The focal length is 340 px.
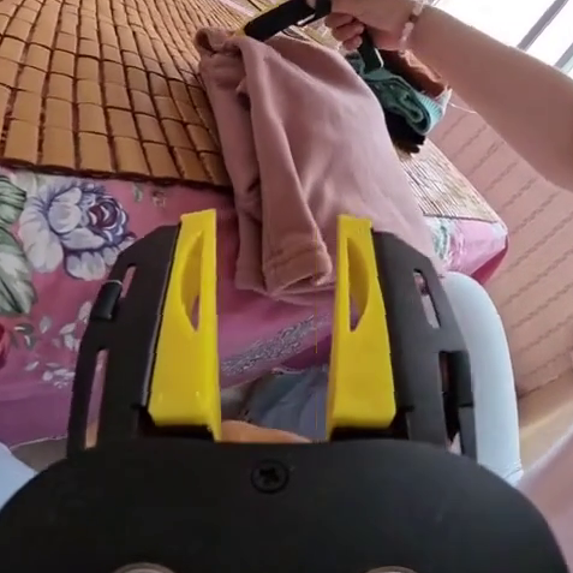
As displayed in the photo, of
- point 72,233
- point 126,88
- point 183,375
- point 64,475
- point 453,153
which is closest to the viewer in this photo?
point 64,475

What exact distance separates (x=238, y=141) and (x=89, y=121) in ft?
0.40

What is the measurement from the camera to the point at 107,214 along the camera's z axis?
0.18m

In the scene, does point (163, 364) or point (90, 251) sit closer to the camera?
point (163, 364)

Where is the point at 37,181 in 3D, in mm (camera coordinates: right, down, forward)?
(-147, -54, 160)

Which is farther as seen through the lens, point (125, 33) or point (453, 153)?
point (453, 153)

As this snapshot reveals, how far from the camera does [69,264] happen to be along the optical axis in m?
0.16

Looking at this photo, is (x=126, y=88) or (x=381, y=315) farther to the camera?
(x=126, y=88)

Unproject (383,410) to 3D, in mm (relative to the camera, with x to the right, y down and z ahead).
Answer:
(20, 26, 68)

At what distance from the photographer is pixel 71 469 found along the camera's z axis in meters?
0.05

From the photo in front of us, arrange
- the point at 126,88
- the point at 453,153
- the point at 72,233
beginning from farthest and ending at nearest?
the point at 453,153
the point at 126,88
the point at 72,233

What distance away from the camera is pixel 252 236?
0.786 ft

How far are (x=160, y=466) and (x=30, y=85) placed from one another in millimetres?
282

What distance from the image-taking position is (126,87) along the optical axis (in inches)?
10.18

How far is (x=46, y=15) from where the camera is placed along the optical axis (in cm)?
22.8

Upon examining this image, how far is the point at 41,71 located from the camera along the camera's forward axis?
196 mm

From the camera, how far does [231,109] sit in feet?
0.88

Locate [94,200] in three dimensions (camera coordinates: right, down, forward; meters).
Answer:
(-0.118, -0.048, 0.181)

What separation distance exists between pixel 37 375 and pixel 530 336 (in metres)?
2.07

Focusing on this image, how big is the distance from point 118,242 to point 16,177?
2.92 inches

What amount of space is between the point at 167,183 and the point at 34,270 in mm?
116

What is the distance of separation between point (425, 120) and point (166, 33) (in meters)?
0.62

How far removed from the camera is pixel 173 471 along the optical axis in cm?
5.3
